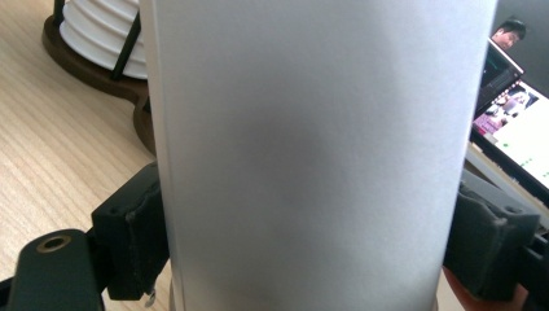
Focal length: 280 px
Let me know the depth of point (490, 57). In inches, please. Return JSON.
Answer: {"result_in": 62.6}
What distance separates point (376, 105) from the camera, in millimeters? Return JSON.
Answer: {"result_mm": 48}
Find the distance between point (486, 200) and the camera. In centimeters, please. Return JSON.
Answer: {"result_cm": 6.4}
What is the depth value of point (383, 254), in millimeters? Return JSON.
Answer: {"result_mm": 58}
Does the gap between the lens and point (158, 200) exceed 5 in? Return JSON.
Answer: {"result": false}
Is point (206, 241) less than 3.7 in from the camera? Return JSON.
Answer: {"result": true}
